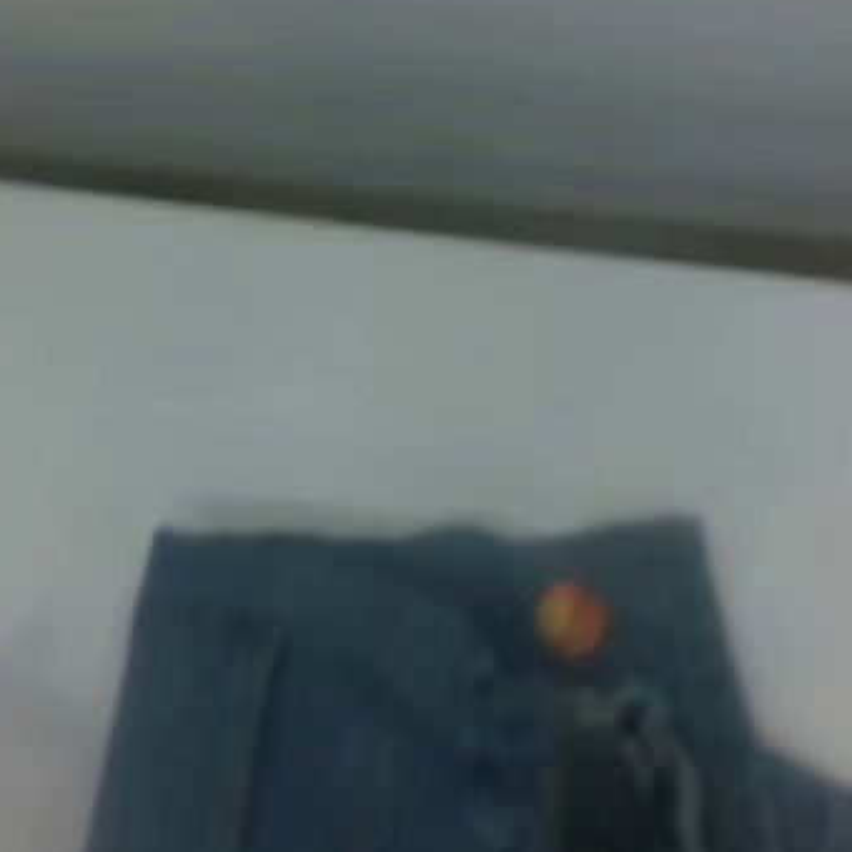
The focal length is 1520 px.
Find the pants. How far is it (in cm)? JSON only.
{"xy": [311, 808], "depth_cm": 55.0}
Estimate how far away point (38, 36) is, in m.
0.747
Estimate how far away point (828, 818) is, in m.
0.542
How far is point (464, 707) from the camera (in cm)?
54.1
